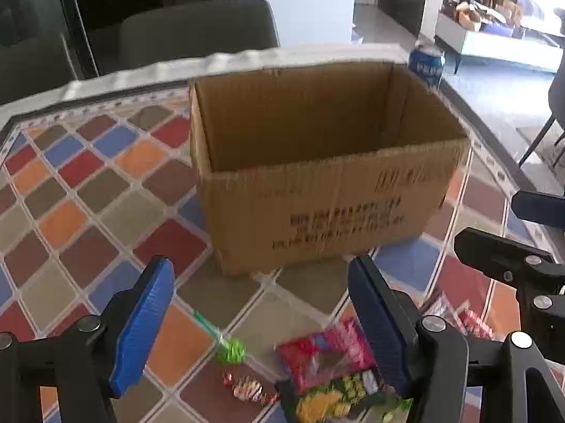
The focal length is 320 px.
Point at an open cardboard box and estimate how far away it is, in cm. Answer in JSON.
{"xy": [332, 199], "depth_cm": 24.8}
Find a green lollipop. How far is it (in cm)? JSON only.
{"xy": [230, 349], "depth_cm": 25.0}
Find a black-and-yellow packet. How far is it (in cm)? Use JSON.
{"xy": [332, 398], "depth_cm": 22.3}
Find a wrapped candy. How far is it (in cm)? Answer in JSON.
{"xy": [245, 387], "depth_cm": 23.1}
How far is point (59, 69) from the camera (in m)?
0.72
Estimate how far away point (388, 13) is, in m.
3.00
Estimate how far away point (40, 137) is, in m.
0.52
